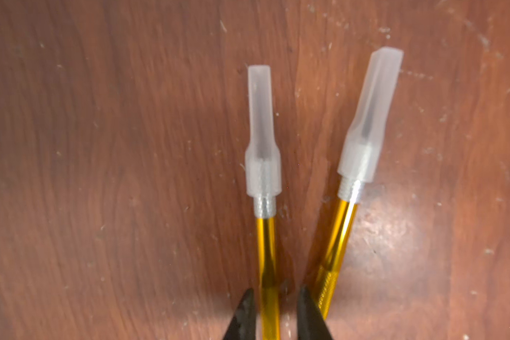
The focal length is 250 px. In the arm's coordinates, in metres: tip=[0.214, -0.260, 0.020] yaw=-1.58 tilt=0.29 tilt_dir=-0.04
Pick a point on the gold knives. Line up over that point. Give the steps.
Gold knives: at (268, 264)
Going straight down, the gripper lands at: (278, 281)
Offset right in the image ≈ -0.004 m
Offset up in the image ≈ 0.010 m
Image right, in the arm's axes = (cos(yaw), sin(yaw)) = (cos(-1.58), sin(-1.58)) = (-0.009, -1.000)
Image up, in the arm's axes = (-sin(yaw), cos(yaw)) = (1.000, -0.009)
Move = offset right * image right + offset up * image up = -0.004 * (-0.009, -1.000) + 0.010 * (1.000, -0.009) = (0.010, 0.004) m
Goal = tip + move = (0.214, -0.260) + (0.010, 0.004) = (0.224, -0.256) m
Length of the move = sqrt(0.010^2 + 0.004^2) = 0.011 m
Lined up before moving (within 0.02 m)? 0.011 < 0.02, so yes
